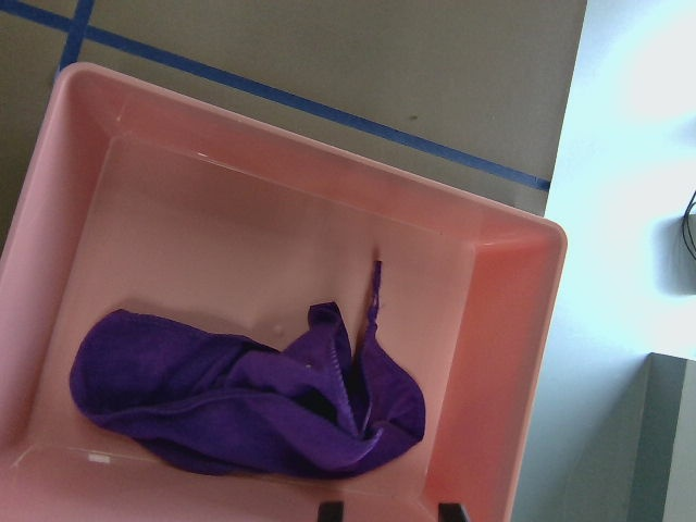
pink bin pixel - (494, 360)
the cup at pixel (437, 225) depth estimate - not visible
the spot at pixel (580, 432) z-depth - 1.496m
pixel of the purple cloth - (239, 397)
the spot at pixel (223, 122) range from camera - 0.293m
